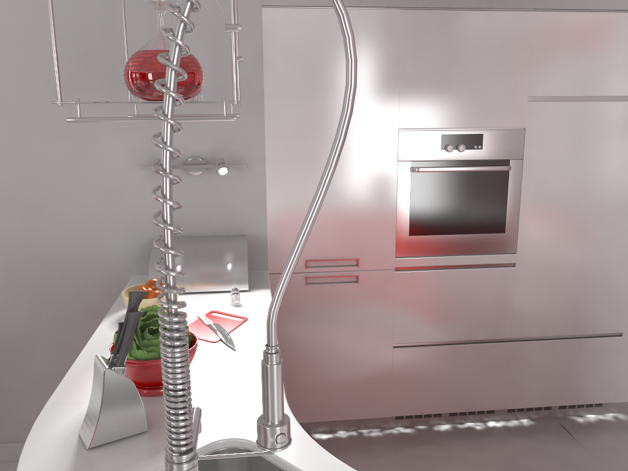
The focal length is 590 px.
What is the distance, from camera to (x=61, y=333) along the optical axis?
8.73ft

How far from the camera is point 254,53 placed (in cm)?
250

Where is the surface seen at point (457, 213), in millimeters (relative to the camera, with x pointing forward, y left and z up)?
(2758, -677, 104)

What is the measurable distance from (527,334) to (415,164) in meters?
1.05

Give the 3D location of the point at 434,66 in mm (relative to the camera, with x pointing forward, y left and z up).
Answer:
(2600, -535, 750)

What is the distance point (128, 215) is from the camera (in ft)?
8.48

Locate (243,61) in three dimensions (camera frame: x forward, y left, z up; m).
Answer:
(2.50, 0.30, 0.74)

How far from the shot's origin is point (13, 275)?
102 inches

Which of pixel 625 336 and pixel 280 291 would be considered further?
pixel 625 336

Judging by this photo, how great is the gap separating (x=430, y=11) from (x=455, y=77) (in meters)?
0.30

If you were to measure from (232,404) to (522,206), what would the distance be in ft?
6.12

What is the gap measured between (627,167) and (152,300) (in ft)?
7.44

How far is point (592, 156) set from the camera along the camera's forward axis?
277 cm

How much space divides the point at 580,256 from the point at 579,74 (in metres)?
0.87

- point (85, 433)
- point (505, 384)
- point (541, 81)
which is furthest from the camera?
point (505, 384)

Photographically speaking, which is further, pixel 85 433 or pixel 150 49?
pixel 150 49

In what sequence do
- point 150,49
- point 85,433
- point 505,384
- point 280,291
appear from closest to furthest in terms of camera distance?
point 280,291
point 85,433
point 150,49
point 505,384

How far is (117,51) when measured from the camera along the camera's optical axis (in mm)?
2439

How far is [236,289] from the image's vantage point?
222 centimetres

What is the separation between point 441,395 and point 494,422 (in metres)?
0.37

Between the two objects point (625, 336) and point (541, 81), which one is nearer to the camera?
point (541, 81)

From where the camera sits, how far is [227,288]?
2.38 meters

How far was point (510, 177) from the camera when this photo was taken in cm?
275
